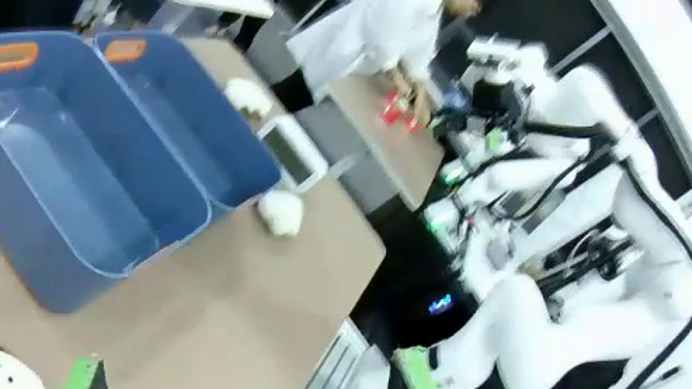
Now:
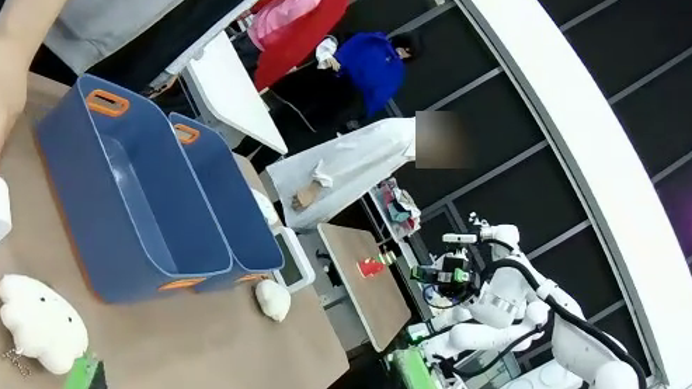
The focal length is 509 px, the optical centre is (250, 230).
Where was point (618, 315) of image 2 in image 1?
[653, 123]
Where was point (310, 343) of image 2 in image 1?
[335, 242]
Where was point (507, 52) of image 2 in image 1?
out of view
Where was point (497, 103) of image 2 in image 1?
out of view
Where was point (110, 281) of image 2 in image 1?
[57, 292]
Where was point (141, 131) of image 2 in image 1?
[65, 68]
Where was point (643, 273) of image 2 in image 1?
[673, 79]
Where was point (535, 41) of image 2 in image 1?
out of view
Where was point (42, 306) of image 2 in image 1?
out of view
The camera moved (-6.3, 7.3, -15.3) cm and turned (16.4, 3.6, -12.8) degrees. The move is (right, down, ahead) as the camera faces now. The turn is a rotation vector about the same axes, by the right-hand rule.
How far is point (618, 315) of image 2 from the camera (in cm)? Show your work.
In image 1: (653, 123)
Lens distortion: too large to triangulate
Estimated depth: about 357.2 cm
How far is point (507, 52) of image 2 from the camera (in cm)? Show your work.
In image 1: out of view, so can't triangulate
Estimated depth: about 377.3 cm
